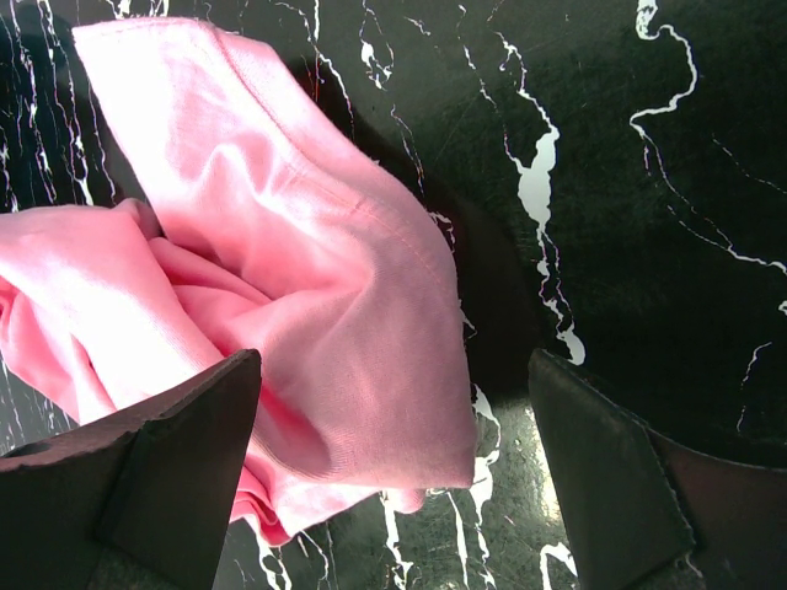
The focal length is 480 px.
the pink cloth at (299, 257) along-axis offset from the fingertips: 4.8 cm
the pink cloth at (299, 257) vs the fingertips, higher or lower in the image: higher
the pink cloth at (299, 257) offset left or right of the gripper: 3.5 cm left
